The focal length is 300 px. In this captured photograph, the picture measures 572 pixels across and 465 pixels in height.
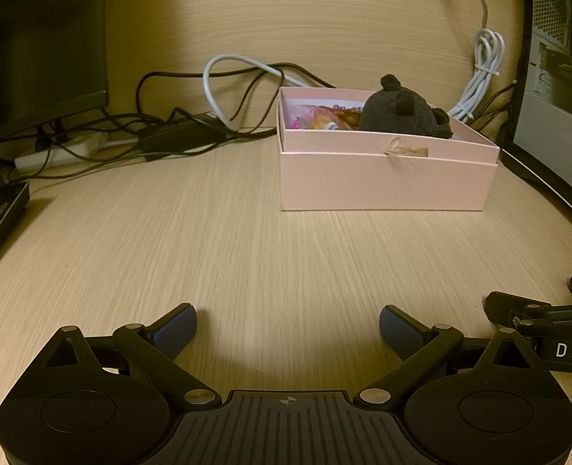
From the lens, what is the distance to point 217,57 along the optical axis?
1.042 ft

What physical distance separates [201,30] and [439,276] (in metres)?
0.401

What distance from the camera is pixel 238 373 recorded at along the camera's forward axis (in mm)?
132

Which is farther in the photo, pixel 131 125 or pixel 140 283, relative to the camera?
pixel 131 125

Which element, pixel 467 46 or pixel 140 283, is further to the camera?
pixel 467 46

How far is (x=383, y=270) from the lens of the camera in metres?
0.188

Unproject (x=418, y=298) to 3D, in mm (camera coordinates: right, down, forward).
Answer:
(81, 40, 168)

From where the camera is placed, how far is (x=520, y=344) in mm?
68

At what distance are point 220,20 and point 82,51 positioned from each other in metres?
0.190

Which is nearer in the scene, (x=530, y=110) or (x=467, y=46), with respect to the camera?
(x=530, y=110)

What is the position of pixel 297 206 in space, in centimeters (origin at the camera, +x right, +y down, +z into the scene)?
(0.9, -2.1, 24.1)

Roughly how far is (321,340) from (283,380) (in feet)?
0.099

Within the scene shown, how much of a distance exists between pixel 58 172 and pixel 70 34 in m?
0.203

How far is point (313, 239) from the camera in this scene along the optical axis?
215mm

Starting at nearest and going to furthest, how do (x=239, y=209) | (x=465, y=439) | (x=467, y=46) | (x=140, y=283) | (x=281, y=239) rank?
(x=465, y=439) → (x=140, y=283) → (x=281, y=239) → (x=239, y=209) → (x=467, y=46)

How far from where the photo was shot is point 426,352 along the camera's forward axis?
77 millimetres

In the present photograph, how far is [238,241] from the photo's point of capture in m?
0.212

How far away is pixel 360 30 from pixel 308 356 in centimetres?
40.3

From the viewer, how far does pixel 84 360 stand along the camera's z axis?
0.209 feet

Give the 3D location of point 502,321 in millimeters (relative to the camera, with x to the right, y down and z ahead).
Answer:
(127, 51, 136)

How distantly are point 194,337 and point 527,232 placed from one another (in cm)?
29.9

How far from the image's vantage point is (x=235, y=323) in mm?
155

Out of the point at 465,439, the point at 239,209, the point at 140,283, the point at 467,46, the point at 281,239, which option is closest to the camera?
the point at 465,439
